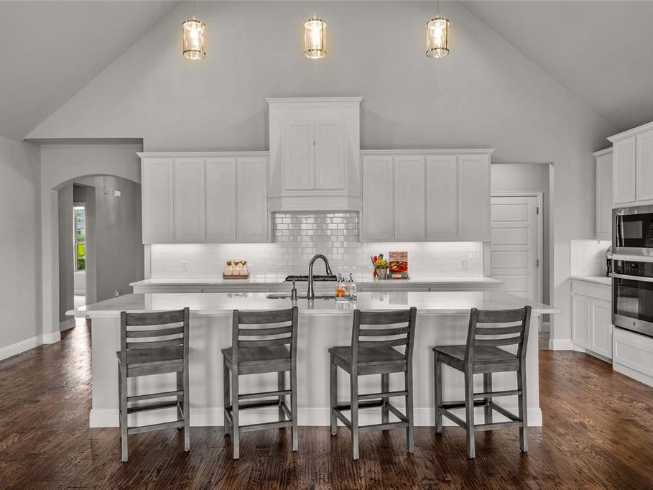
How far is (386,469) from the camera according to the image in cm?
325

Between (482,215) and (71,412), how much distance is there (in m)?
5.11

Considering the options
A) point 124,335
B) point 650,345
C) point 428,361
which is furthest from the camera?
point 650,345

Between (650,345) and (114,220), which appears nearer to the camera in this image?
(650,345)

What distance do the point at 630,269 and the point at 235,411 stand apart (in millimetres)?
4377

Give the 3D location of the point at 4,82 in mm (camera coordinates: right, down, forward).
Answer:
(-3578, -1801, 5479)

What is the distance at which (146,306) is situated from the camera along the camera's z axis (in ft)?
12.5

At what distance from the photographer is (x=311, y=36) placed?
13.4ft

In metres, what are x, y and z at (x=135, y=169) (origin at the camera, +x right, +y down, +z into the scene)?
(-2.76, -1.09, 7.16)

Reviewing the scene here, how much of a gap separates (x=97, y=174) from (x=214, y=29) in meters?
2.65

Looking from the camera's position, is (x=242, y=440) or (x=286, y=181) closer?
(x=242, y=440)

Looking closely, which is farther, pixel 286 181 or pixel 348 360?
pixel 286 181

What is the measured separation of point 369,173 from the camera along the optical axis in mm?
6495

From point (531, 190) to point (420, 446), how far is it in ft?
18.9

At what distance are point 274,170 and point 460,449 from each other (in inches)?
156

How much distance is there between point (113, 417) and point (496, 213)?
648 centimetres

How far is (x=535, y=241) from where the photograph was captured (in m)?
8.23

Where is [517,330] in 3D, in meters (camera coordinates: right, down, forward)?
(1.29, 0.58, 3.43)

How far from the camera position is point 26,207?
22.2 feet

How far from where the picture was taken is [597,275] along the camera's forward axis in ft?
22.8

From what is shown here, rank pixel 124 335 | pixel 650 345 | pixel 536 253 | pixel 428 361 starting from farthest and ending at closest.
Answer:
pixel 536 253 → pixel 650 345 → pixel 428 361 → pixel 124 335

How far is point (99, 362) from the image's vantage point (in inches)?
154

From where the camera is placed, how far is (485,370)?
3.45 m
